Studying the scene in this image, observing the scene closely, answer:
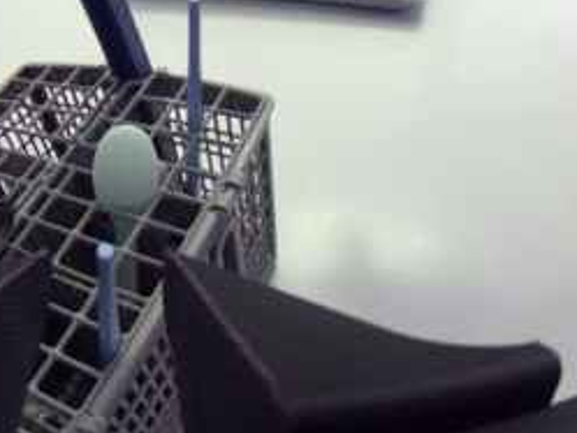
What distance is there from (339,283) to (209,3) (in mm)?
354

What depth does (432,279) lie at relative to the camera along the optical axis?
0.996ft

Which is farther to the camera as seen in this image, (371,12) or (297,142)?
(371,12)

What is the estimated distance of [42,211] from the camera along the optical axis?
0.608 feet

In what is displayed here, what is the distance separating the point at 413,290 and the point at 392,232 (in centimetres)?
4.3

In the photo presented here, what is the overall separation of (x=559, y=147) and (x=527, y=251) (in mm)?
104

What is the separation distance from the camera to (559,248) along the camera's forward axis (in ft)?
1.016

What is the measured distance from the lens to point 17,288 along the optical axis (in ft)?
0.270

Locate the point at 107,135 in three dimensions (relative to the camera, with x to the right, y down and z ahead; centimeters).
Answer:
(-6.3, -2.8, 17.4)

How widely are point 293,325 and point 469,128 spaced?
1.141 feet

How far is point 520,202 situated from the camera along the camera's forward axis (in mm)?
335

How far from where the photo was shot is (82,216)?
0.187 metres

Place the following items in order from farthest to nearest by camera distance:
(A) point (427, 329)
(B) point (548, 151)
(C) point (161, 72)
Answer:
(B) point (548, 151) → (A) point (427, 329) → (C) point (161, 72)

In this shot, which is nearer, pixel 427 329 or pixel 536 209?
pixel 427 329

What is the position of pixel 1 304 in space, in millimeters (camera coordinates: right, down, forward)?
(-44, 15, 73)

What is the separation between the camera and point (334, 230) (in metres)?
0.328

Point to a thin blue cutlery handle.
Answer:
[107, 299]

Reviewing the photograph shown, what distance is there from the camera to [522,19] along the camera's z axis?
1.552ft

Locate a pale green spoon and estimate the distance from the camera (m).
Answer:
[130, 167], 0.177 m
